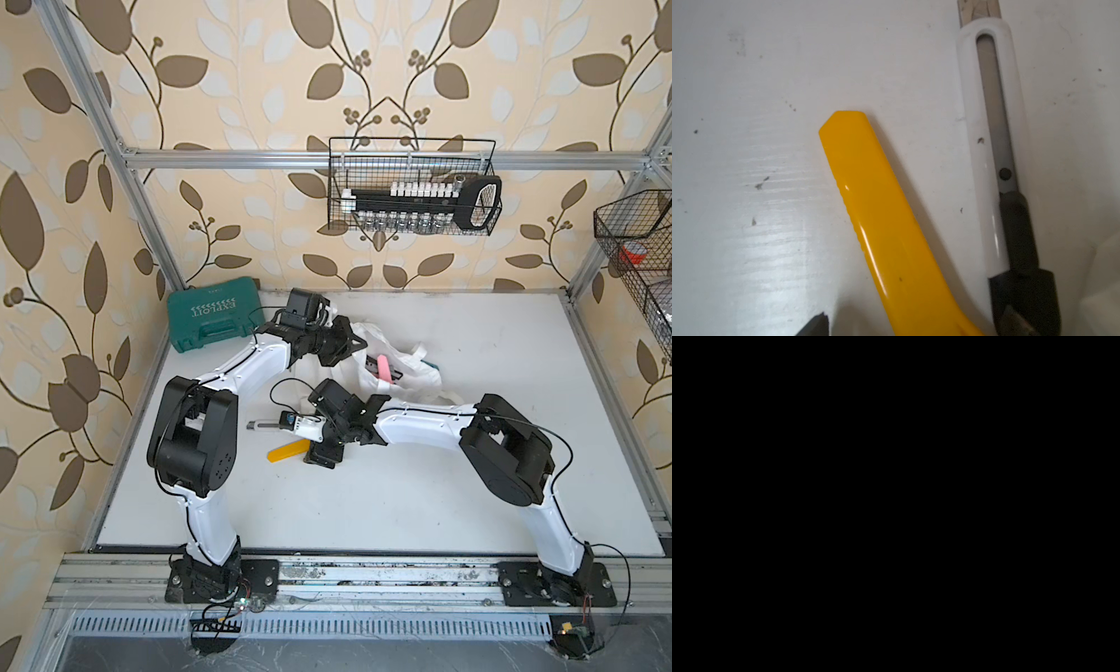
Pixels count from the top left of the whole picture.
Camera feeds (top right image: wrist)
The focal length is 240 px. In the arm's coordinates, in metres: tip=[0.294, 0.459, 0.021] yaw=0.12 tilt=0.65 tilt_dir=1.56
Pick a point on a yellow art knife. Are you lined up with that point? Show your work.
Yellow art knife: pixel (886, 236)
Going straight down, the gripper lands at: (913, 330)
Gap right in the image ≈ -0.012 m
Gap up in the image ≈ 0.034 m
Image right, in the arm's axes = (cos(yaw), sin(yaw)) = (cos(0.12), sin(0.12)) = (0.993, 0.120)
Image up, in the arm's axes = (-sin(yaw), cos(yaw)) = (-0.120, 0.993)
Move = gap right × image right + gap up × image up = -0.012 × (0.993, 0.120) + 0.034 × (-0.120, 0.993) = (-0.016, 0.032) m
Goal = tip + move = (0.294, 0.459) + (-0.016, 0.032) = (0.278, 0.491) m
Distance to move = √((-0.016)² + 0.032²) = 0.036 m
Lined up (within 0.02 m)? 0.036 ≥ 0.02, so no
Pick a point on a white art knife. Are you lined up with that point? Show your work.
White art knife: pixel (985, 134)
Going straight down, the gripper lands at: (913, 330)
Gap right in the image ≈ 0.034 m
Gap up in the image ≈ 0.079 m
Image right, in the arm's axes = (cos(yaw), sin(yaw)) = (cos(0.12), sin(0.12)) = (0.993, 0.120)
Image up, in the arm's axes = (-sin(yaw), cos(yaw)) = (-0.120, 0.993)
Move = gap right × image right + gap up × image up = 0.034 × (0.993, 0.120) + 0.079 × (-0.120, 0.993) = (0.024, 0.083) m
Goal = tip + move = (0.294, 0.459) + (0.024, 0.083) = (0.318, 0.542) m
Distance to move = √(0.024² + 0.083²) = 0.086 m
Lined up (within 0.02 m)? 0.086 ≥ 0.02, so no
